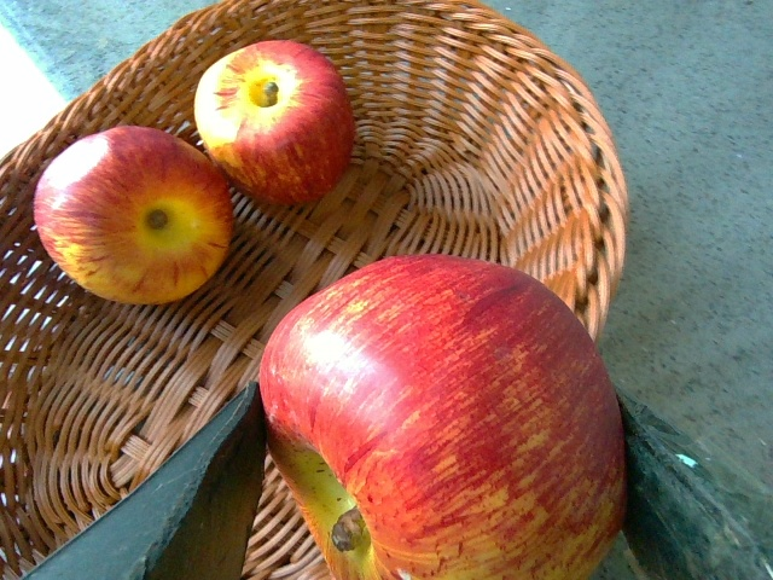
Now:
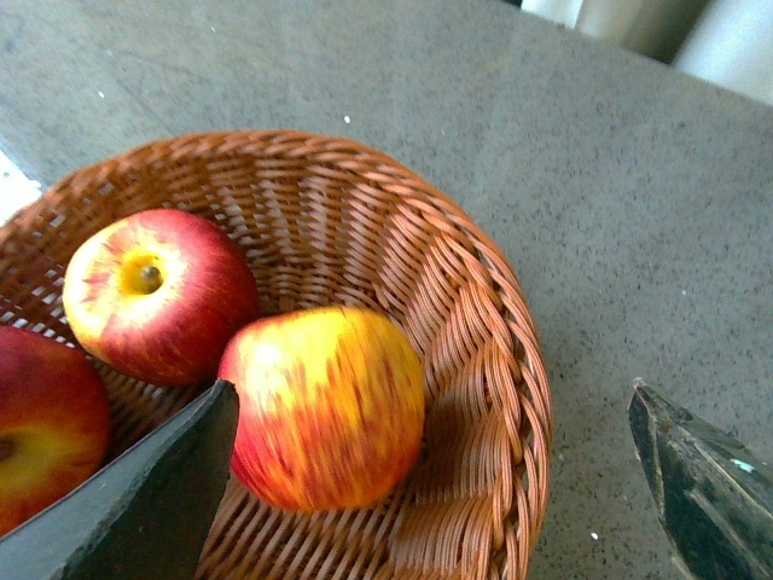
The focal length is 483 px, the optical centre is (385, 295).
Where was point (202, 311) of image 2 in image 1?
[321, 117]
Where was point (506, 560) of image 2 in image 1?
[589, 306]
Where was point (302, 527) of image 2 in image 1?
hidden
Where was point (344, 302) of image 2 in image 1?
[424, 149]
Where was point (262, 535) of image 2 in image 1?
hidden
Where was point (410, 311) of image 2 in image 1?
[485, 153]
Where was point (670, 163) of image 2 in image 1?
[734, 39]
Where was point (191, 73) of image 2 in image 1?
out of view
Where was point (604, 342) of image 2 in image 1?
[660, 195]
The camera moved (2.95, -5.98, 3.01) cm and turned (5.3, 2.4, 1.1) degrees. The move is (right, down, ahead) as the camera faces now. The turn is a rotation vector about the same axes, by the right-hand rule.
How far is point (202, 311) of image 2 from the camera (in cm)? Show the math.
Match in image 1: (321, 117)
Lens distortion: small
With the camera's turn undone = (321, 117) rotated by (-5.3, -2.4, -1.1) degrees = (300, 167)
Shift in y = 167 - 311 = -144 px
Pixels from centre = 167 - 295 = -128 px
Depth = (focal length × move down - pixels from centre × move ahead) / shift = (483 × (-5.98) - (-128) × 3.01) / (-144) = (-2888.34 - (-385.28)) / (-144) = -2503.06 / (-144) = 17.4 cm
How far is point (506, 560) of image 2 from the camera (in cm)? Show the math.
Match in image 1: (589, 306)
Lens distortion: small
With the camera's turn undone = (589, 306) rotated by (-5.3, -2.4, -1.1) degrees = (567, 347)
Shift in y = 347 - 560 = -213 px
Pixels from centre = 347 - 295 = 52 px
Depth = (focal length × move down - pixels from centre × move ahead) / shift = (483 × (-5.98) - 52 × 3.01) / (-213) = (-2888.34 - 156.52) / (-213) = -3044.86 / (-213) = 14.3 cm
